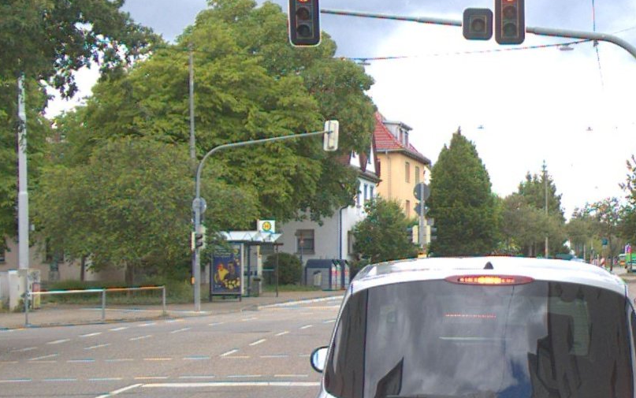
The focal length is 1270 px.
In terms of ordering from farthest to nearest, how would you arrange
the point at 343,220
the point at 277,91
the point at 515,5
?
the point at 343,220 → the point at 277,91 → the point at 515,5

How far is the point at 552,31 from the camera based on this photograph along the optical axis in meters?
21.4

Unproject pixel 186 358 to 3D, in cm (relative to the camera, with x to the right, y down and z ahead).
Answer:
(-236, 276, 2353)

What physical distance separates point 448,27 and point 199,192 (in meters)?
26.7

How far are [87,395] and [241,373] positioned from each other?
329cm

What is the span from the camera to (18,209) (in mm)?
58257

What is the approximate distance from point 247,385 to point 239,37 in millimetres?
54892

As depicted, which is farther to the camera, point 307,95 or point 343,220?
point 343,220

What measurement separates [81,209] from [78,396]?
116 ft

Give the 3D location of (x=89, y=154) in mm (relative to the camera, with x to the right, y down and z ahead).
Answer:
(-11192, -2088, 65467)

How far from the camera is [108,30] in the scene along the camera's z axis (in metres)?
28.4

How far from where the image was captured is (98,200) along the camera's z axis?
168 ft

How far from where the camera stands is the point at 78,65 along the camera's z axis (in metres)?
30.6

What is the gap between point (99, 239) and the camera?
5013 cm

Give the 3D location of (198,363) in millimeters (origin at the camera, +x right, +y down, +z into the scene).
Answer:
(-2012, 2667, 21960)

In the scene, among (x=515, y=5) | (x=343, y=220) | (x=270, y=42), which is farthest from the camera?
(x=343, y=220)

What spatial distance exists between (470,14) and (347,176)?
48.5m

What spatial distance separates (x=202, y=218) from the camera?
47.4 metres

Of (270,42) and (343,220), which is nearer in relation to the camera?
(270,42)

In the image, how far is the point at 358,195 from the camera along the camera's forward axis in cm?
7636

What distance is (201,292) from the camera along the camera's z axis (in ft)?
188

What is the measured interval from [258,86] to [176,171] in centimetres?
1485
